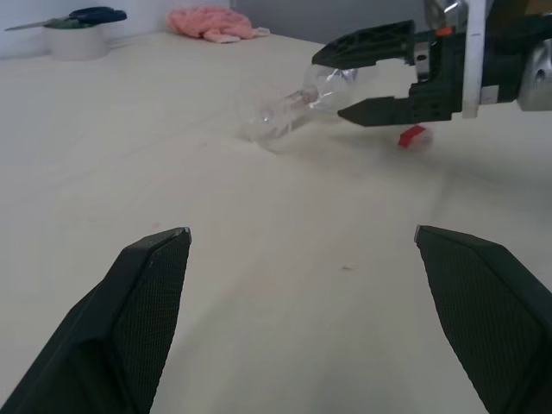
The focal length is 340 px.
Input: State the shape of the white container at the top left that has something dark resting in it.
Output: Round, like a short cylinder
Input: Work out how far the spot at (447,282) is from the camera's viewpoint. Give it in mm.
Output: About 86 mm
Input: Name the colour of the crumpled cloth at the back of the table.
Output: Pink
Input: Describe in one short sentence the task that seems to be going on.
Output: A robot gripper seems to be picking up or putting down a clear plastic object on the table.
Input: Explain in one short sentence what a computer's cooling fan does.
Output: It moves air through the computer to carry heat away from its parts.
Input: Which is more close to camera, the spot at (82,12) or the small red cap @ (414,135)?
Output: The small red cap @ (414,135)
